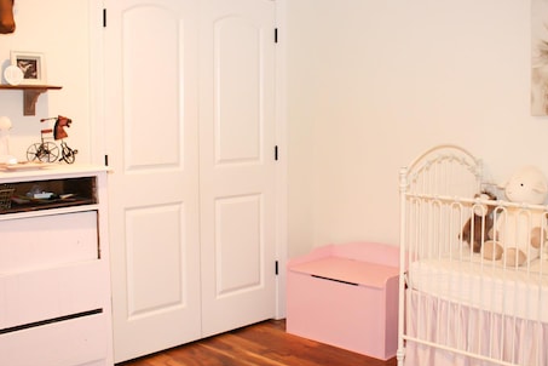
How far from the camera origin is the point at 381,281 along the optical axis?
11.9 ft

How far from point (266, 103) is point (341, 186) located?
28.6 inches

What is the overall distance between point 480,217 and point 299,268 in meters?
1.10

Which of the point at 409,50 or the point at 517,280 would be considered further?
the point at 409,50

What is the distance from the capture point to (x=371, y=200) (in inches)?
166

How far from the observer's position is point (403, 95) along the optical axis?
399 centimetres

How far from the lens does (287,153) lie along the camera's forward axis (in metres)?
4.29

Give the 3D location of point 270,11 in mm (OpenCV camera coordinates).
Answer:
(-22, -1041, 4113)

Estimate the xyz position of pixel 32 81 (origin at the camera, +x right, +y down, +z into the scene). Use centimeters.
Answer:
(-108, -45, 309)

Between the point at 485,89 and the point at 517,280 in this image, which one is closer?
the point at 517,280

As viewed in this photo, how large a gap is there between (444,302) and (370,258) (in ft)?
3.52

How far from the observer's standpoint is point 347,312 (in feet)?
12.3

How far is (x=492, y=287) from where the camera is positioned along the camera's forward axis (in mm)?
2888

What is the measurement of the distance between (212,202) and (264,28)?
110 cm

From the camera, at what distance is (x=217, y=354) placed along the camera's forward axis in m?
3.75

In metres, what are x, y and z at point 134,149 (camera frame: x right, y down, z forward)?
(-0.72, -0.17, 3.57)

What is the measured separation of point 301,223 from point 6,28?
7.31 ft

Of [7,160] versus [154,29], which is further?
[154,29]

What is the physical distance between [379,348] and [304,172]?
1291 millimetres

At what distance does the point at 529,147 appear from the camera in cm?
345

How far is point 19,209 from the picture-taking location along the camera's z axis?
282 centimetres
